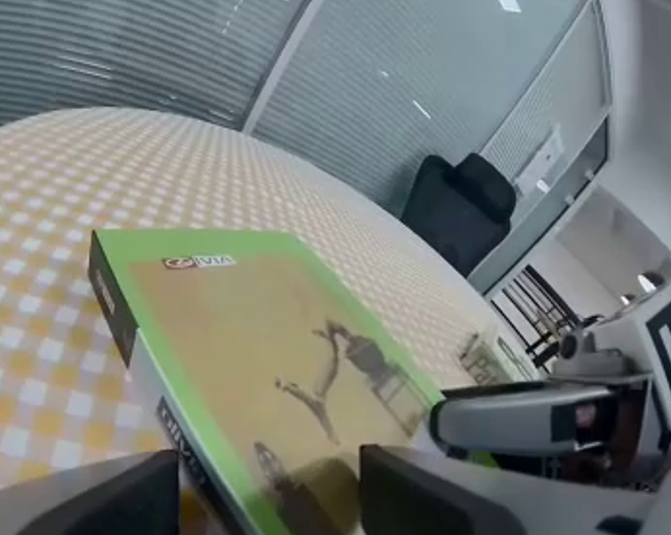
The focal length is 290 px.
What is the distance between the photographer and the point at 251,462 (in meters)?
0.08

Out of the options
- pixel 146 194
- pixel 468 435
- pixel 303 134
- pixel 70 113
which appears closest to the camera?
pixel 468 435

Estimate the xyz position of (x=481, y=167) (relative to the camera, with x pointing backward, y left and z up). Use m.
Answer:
(-1.205, -0.611, 0.415)

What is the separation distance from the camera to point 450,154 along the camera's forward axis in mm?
1385

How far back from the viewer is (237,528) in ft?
0.22

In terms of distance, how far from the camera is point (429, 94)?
1100mm

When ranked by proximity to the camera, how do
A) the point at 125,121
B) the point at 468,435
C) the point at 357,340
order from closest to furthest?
the point at 468,435 < the point at 357,340 < the point at 125,121

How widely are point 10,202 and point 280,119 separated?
34.60 inches

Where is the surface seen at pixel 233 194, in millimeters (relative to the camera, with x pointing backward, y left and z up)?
(-323, 114, 87)

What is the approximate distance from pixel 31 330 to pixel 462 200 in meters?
1.41

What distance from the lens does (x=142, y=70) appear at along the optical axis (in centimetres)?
58.2

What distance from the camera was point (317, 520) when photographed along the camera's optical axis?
0.08m

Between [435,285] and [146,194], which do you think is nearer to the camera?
[146,194]

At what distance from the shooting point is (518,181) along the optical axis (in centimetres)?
183.6

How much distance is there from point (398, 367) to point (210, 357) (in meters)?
0.12

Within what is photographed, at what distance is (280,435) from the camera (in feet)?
0.31

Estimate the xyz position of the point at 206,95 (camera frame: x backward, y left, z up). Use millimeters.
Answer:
(-722, 332, 494)

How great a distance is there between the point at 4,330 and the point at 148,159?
259mm

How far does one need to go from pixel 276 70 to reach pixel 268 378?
0.91 meters

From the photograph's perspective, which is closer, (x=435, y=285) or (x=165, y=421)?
(x=165, y=421)

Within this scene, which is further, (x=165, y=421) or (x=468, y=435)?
(x=468, y=435)

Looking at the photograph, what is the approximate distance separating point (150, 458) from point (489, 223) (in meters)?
1.48

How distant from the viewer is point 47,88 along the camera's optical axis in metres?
0.46
